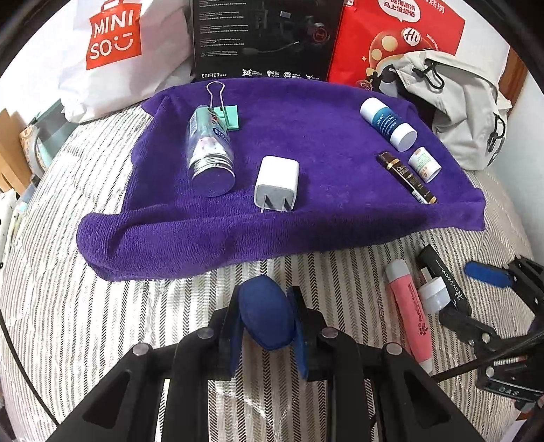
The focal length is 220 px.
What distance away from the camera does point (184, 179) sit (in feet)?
0.54

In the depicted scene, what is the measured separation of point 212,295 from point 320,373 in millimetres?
83

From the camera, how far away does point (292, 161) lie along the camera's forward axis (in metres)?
0.15

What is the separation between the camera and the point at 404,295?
0.397ft

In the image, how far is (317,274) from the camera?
0.14m

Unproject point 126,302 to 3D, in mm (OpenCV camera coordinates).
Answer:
(-97, 53, 112)

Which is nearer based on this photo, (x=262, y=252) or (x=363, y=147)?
(x=262, y=252)

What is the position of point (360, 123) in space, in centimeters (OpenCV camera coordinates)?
(11.4, -12.8, 24.2)

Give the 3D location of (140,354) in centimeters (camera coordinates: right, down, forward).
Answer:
(-4.8, 4.7, 5.6)

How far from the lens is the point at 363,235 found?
5.32 inches

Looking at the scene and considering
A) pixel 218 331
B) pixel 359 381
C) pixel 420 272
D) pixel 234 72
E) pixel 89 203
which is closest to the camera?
pixel 359 381

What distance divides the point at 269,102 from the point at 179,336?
256mm

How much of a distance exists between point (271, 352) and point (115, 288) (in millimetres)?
114

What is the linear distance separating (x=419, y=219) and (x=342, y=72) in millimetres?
272

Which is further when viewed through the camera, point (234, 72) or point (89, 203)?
point (234, 72)

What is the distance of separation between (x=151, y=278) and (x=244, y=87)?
228mm

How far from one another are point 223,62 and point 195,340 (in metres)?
0.35

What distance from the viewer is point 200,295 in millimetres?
123

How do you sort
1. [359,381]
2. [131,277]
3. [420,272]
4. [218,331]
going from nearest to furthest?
1. [359,381]
2. [218,331]
3. [131,277]
4. [420,272]

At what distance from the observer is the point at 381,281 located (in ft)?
0.45

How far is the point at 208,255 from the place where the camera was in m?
0.11

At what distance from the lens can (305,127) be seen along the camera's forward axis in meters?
0.22

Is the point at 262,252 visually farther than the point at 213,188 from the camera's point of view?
No
